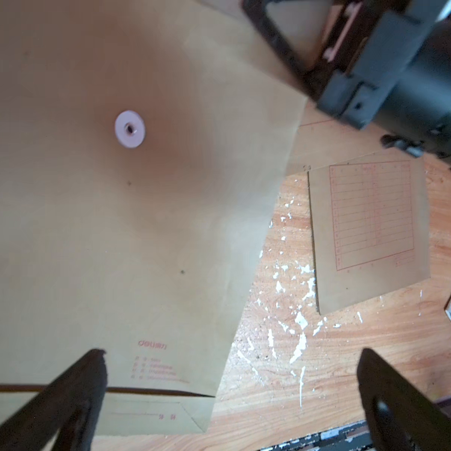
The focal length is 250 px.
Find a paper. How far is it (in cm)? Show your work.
Pixel: (369, 199)
Edges: (366, 157), (375, 295)
Apparent size = sqrt((375 - 366)^2 + (295 - 157)^2) = 138 px
Physical size ≈ 19.3 cm
Depth = focal length * physical size / apparent size = 250 * 19.3 / 138 = 35.0 cm
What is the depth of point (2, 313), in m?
0.202
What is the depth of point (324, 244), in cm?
33.7
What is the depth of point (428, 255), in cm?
42.9
